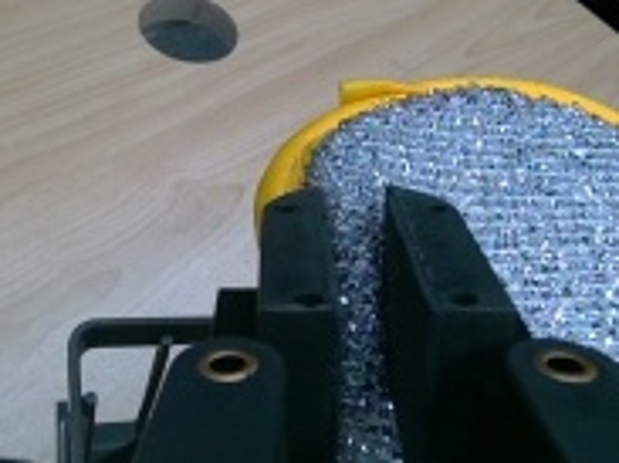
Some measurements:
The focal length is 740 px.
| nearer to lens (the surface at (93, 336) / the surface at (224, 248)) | surface at (93, 336) |
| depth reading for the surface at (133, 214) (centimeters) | 29.2 |
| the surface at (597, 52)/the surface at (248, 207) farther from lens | surface at (597, 52) |
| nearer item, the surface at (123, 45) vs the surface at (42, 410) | surface at (42, 410) |
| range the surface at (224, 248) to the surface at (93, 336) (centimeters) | 15.2 |
